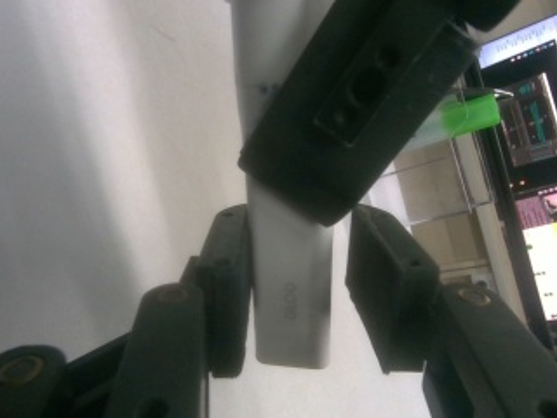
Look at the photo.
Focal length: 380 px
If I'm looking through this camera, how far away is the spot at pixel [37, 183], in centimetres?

Roughly 10.3 centimetres

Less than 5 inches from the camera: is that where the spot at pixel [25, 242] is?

Yes

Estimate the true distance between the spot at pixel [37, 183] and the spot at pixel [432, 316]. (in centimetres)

Roughly 10.4 centimetres

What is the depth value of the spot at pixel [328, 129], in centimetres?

Roughly 6.6 centimetres

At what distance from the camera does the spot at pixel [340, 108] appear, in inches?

Roughly 2.6 inches

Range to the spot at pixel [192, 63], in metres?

Roughly 0.178 metres

